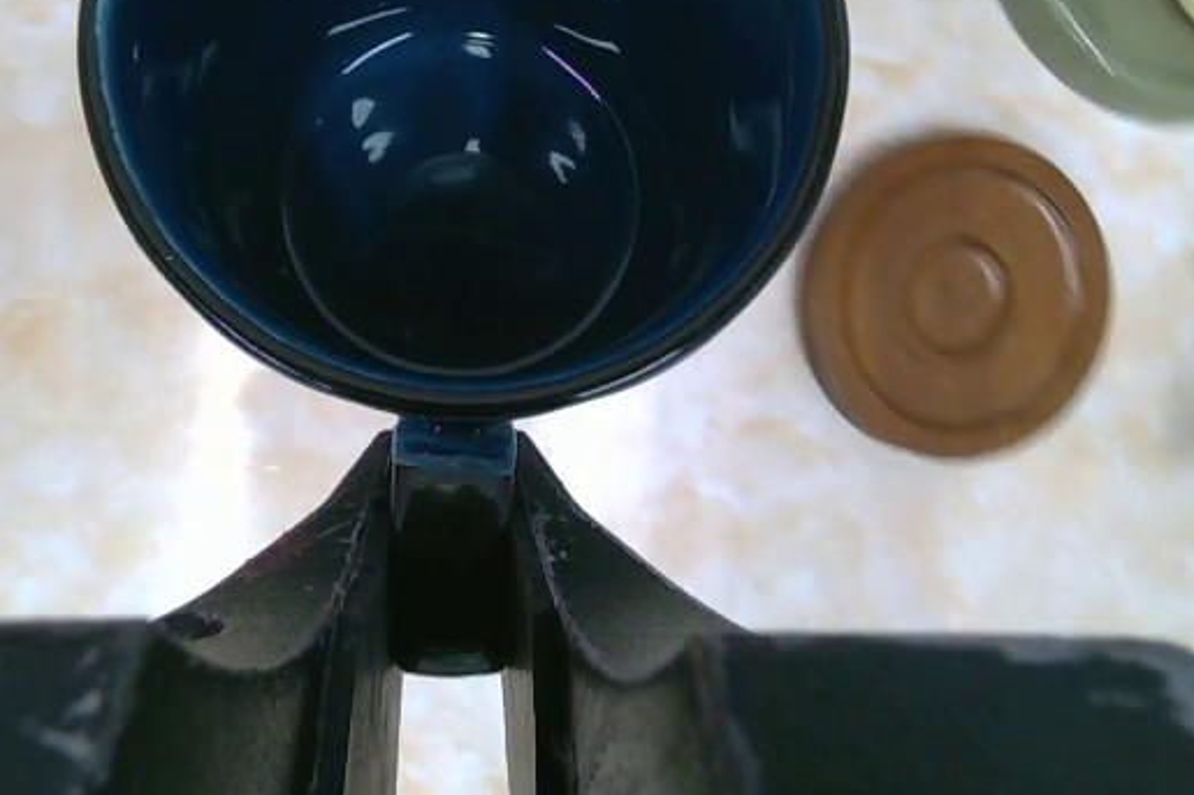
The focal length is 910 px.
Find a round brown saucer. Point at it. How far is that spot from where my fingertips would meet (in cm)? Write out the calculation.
Where the fingertips would meet: at (457, 448), depth ≈ 14.9 cm
Round brown saucer: at (956, 276), depth ≈ 30.5 cm
Ahead = object depth − fingertip depth = 30.5 − 14.9 = 15.6 cm
Right of the fingertips ≈ 16.5 cm
Down from the fingertips ≈ -3.6 cm
Straight-line distance = √(ahead² + right² + down²) = √(15.6² + 16.5² + (-3.6)²) = 23.0 cm
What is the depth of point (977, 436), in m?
0.30
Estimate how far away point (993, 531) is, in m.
0.32
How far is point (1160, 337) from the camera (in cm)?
32.3
